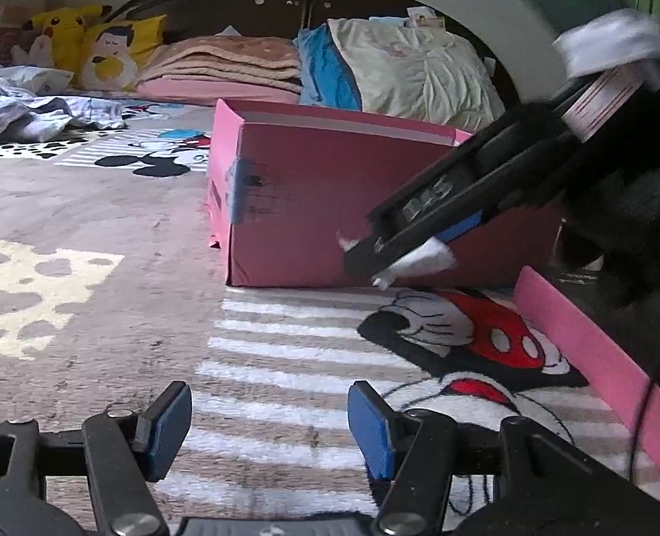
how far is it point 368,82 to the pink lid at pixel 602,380 Approx. 115.0 centimetres
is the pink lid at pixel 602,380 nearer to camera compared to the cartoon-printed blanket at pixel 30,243 Yes
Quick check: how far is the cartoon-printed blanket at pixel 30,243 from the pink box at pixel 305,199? Approx. 21.3 centimetres
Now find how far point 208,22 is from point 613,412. Approx. 183.9 centimetres
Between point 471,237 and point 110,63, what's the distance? Approx. 162.9 centimetres
